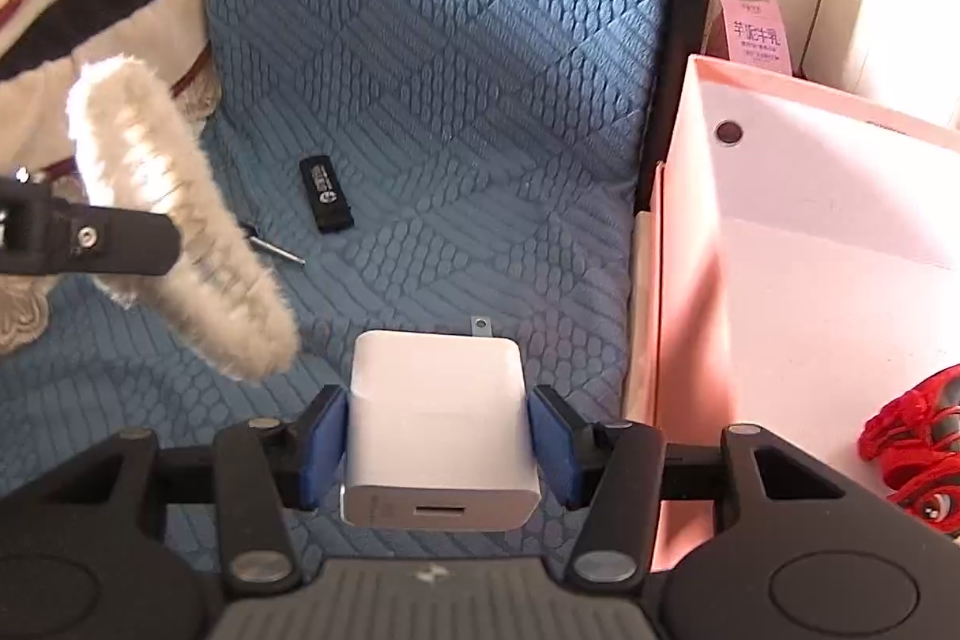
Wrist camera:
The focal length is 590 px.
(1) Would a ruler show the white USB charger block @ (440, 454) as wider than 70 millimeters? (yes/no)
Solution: No
